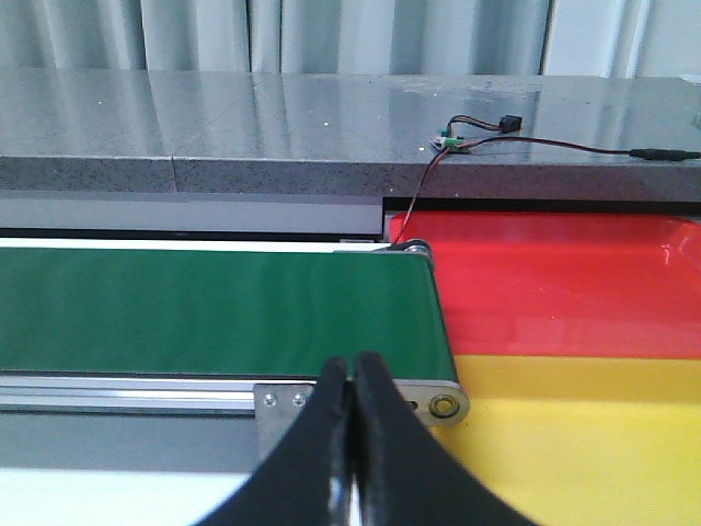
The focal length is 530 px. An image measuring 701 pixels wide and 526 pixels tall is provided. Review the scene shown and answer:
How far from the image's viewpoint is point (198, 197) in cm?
59.5

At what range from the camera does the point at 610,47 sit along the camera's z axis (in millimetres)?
1045

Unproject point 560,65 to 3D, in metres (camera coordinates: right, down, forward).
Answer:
(0.409, -0.369, 1.072)

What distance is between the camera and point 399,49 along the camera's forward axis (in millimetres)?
1089

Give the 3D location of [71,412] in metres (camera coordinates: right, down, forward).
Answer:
(-0.162, 0.092, 0.310)

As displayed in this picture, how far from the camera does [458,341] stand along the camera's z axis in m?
0.434

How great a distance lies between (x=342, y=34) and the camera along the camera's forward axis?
1.100 metres

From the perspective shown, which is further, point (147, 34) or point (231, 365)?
point (147, 34)

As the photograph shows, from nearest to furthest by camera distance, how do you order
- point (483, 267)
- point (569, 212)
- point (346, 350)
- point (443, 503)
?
point (443, 503) < point (346, 350) < point (483, 267) < point (569, 212)

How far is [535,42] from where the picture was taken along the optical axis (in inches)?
42.14

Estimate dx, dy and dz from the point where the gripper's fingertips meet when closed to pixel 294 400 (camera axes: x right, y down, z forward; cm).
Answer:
(-3.3, 5.0, 17.7)

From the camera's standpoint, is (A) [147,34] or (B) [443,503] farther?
(A) [147,34]

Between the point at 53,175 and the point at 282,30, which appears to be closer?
the point at 53,175

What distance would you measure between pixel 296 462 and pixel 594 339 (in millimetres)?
418

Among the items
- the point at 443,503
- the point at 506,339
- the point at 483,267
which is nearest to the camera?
the point at 443,503

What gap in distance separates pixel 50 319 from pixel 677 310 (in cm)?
49.8

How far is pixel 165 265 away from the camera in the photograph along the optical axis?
407 millimetres

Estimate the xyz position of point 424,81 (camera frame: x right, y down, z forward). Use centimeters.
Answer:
(13.2, -31.7, 100.6)

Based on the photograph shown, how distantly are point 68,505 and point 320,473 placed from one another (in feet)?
0.991

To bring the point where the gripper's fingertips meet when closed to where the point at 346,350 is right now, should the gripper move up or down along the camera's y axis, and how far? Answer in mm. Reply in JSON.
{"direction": "down", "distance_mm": 26}

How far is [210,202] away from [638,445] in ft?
1.509

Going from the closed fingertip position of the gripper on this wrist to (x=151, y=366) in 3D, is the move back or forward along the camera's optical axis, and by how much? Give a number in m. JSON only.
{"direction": "forward", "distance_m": 0.185}

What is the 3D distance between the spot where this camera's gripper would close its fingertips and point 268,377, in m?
0.188

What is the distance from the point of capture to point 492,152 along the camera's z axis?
0.581 meters

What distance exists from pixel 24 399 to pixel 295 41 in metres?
0.915

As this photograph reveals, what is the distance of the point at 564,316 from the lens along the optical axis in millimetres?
468

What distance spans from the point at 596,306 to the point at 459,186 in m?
0.177
